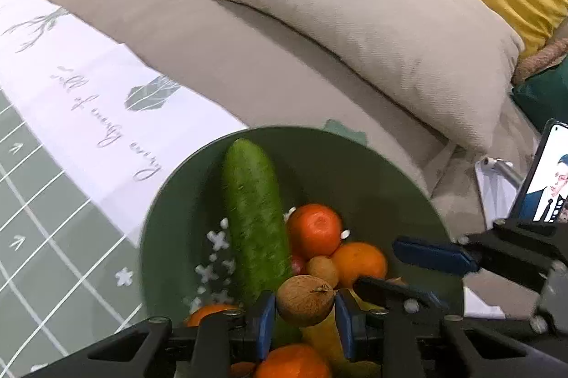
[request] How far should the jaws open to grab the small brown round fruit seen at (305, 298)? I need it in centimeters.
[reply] 2.5cm
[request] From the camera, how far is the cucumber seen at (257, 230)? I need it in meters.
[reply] 0.196m
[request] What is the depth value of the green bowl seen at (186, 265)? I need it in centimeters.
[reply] 21.5cm
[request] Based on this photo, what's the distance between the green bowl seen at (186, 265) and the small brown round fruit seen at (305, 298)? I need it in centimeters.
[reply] 10.8cm
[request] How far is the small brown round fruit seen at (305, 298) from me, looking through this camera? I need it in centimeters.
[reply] 14.3cm
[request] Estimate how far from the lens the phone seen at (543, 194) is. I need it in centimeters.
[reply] 28.5cm
